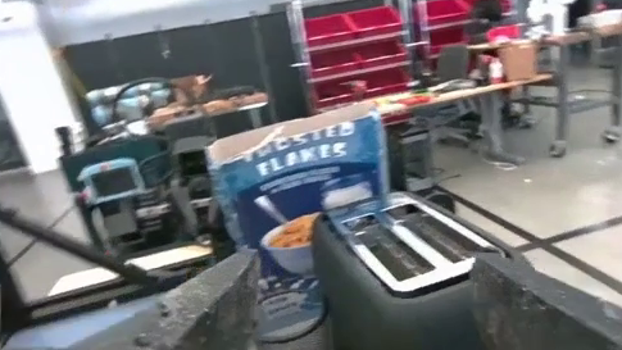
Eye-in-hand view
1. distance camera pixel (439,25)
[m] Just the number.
4.42
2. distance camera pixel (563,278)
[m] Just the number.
1.81
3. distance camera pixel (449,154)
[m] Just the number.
3.94
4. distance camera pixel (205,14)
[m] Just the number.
4.61
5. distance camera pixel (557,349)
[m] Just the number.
0.07
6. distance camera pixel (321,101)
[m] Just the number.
4.29
